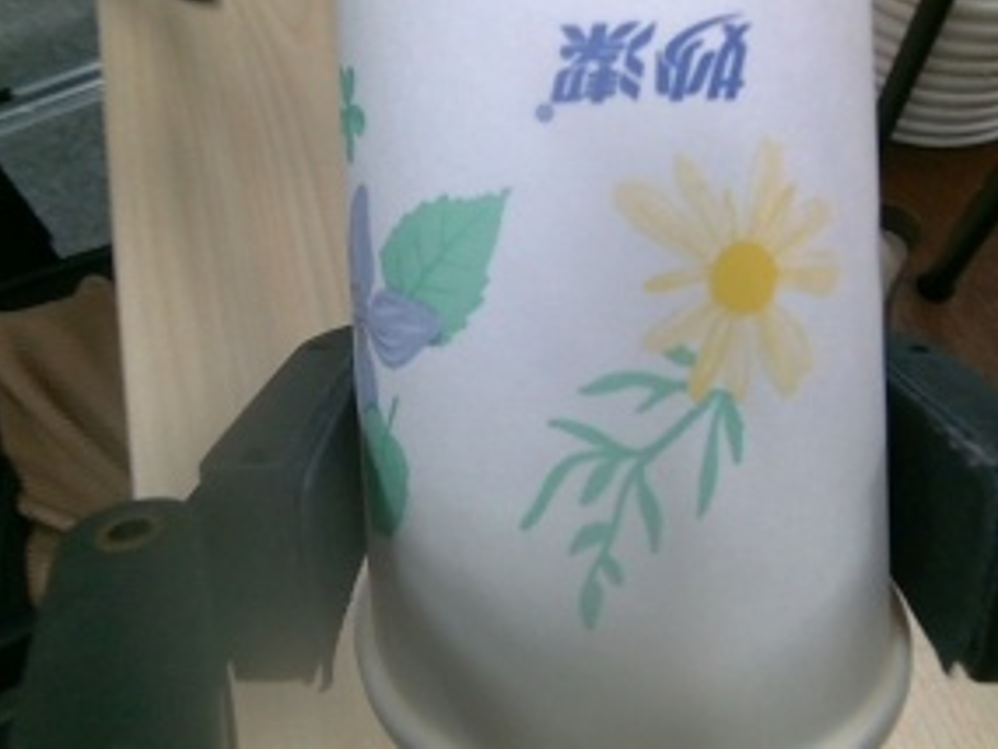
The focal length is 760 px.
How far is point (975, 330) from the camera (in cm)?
17.5
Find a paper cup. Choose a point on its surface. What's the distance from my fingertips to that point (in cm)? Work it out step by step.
Where the fingertips would meet: pixel (605, 372), depth ≈ 11.2 cm
Paper cup: pixel (611, 124), depth ≈ 5.2 cm
Ahead = object depth − fingertip depth = 5.2 − 11.2 = -6.0 cm
Right of the fingertips ≈ -0.4 cm
Down from the fingertips ≈ -2.1 cm
Total distance = √(ahead² + right² + down²) = √((-6.0)² + (-0.4)² + (-2.1)²) = 6.4 cm
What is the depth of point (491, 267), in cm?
5.5
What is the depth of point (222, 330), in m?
0.208
